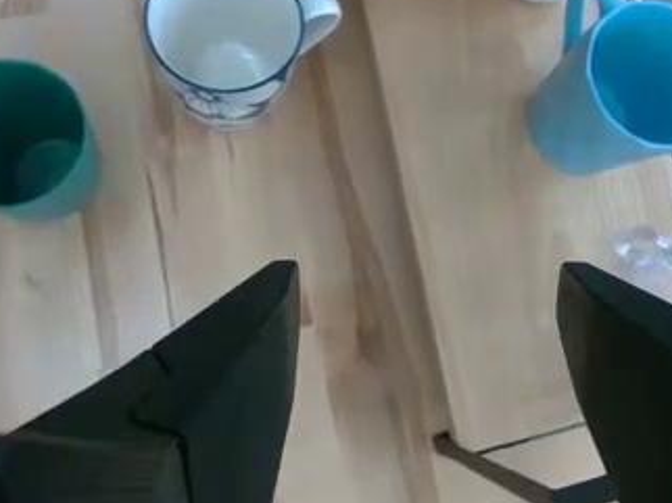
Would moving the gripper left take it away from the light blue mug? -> yes
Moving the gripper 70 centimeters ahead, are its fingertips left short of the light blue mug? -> no
